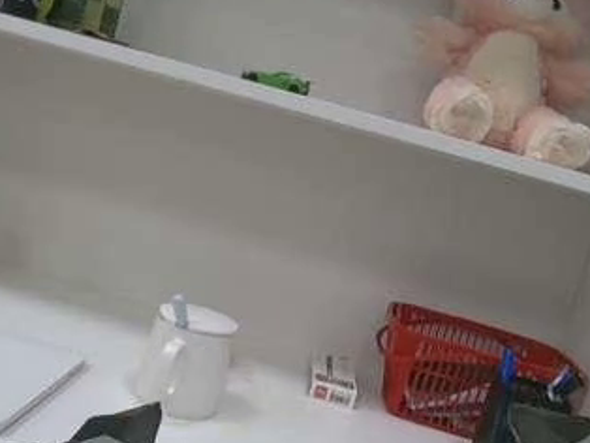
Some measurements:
Query: which is nearer, the tiny green toy car seen at (273, 79) or the white mug seen at (185, 357)
Result: white mug
Query: Let me know the depth of point (192, 117). Give it in centimeters. Digits only.
Result: 106.2
Query: Please tell me the depth of the red basket seen at (470, 366) as seen from the camera. Give it in centimeters. Digits only.
Result: 87.1
Query: Quick one: depth of point (466, 214), in centimeters? Digits only.
Result: 103.7
Query: The red basket seen at (470, 366) and the white mug seen at (185, 357): distance, in centimeters? Digits only.
Result: 35.5
Query: Is the separation between point (547, 346) and the camera under 160 centimetres?
Result: Yes
